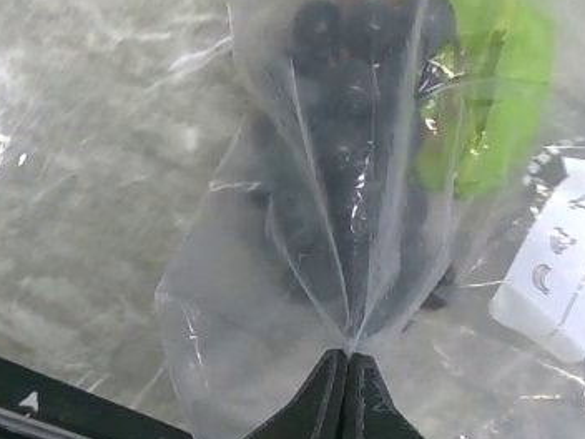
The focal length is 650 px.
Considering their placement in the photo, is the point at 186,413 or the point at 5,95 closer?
the point at 5,95

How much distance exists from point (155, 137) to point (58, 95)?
0.03 metres

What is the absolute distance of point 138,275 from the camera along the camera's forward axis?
0.25 m

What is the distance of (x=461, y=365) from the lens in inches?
11.60

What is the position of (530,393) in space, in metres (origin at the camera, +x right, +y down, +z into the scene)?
(0.117, 0.085, 0.302)

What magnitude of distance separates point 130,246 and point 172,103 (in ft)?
0.18

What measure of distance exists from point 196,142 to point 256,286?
2.33 inches

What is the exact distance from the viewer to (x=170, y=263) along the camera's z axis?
251 mm

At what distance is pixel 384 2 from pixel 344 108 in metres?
0.04

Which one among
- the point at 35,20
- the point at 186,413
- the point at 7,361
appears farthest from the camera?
the point at 186,413

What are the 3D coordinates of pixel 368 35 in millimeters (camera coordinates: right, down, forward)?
(28, -66, 240)

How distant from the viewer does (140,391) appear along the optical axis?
0.26m

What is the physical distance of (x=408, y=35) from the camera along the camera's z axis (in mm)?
241

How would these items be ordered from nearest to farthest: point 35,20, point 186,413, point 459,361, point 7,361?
point 35,20, point 7,361, point 186,413, point 459,361

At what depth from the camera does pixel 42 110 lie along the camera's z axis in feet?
0.75

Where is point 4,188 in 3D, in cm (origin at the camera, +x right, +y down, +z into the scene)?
(-9.5, -0.9, 23.1)

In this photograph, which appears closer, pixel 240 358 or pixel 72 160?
pixel 72 160

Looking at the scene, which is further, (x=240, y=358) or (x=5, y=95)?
(x=240, y=358)

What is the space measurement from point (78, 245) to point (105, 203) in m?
0.02

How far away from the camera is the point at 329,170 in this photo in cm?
22.9

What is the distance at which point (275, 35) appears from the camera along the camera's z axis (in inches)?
9.41

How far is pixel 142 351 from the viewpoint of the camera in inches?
10.12
